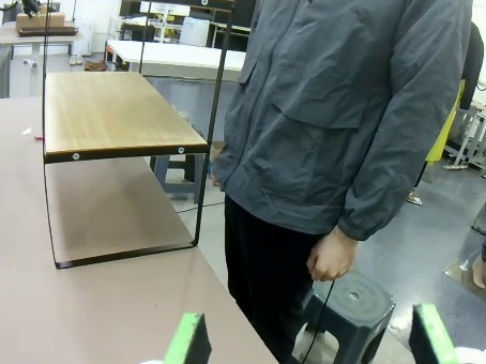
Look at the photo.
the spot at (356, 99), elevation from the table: 24 centimeters.
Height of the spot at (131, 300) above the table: 0 centimeters.
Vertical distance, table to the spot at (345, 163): 13 centimeters.
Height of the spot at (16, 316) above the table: 0 centimeters.
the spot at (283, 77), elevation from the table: 24 centimeters.
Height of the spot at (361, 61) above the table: 30 centimeters.
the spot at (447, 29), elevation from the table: 39 centimeters.
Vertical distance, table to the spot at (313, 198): 5 centimeters.
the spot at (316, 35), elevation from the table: 32 centimeters.
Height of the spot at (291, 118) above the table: 18 centimeters.
